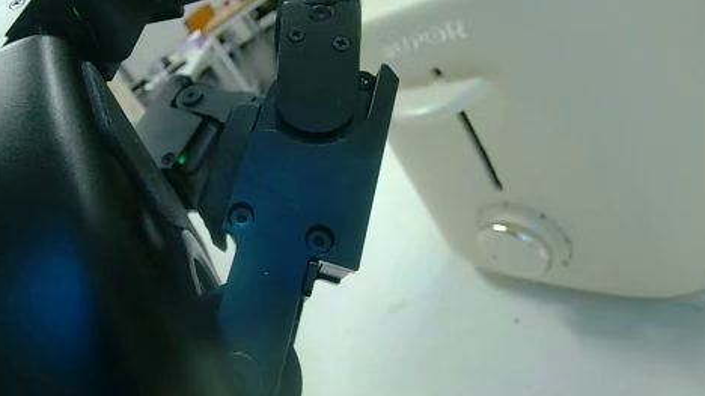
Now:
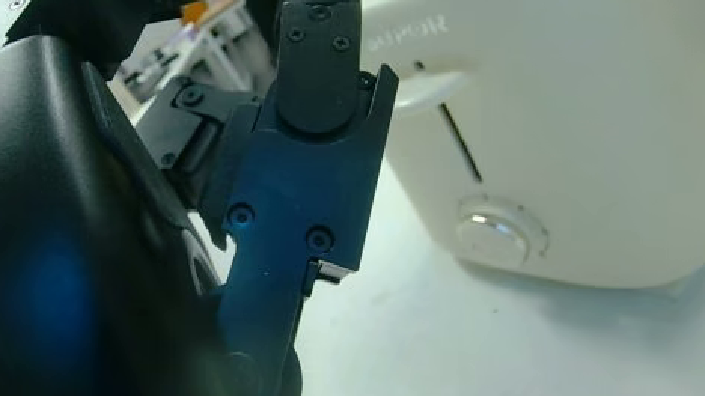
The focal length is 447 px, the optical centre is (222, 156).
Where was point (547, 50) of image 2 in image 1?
[570, 56]
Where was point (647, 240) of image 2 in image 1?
[673, 248]
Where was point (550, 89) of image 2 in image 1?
[573, 95]
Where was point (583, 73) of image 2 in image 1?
[608, 78]
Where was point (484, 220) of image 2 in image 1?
[505, 229]
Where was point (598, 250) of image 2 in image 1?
[623, 259]
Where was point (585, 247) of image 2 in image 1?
[609, 256]
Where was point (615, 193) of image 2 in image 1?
[641, 201]
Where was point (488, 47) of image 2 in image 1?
[509, 53]
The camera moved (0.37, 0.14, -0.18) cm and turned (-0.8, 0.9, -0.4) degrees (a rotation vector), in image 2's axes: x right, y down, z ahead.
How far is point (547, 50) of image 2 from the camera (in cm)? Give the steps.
In image 1: (570, 56)
Lens distortion: small
With the camera's turn undone = (570, 56) rotated by (0.8, -0.9, 0.4) degrees = (561, 53)
Parallax in x = 561 - 547 = 14 px
Pixels from centre = 561 - 222 = 339 px
Depth = (focal length * move right - pixels from centre * move ahead) / parallax = (447 * 0.37 - 339 * (-0.18)) / 14 = (165.39 - (-61.02)) / 14 = 226.41 / 14 = 16.2 cm
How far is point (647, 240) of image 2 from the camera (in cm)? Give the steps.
In image 1: (673, 248)
Lens distortion: too large to triangulate
Depth by eye ~ 16.9 cm
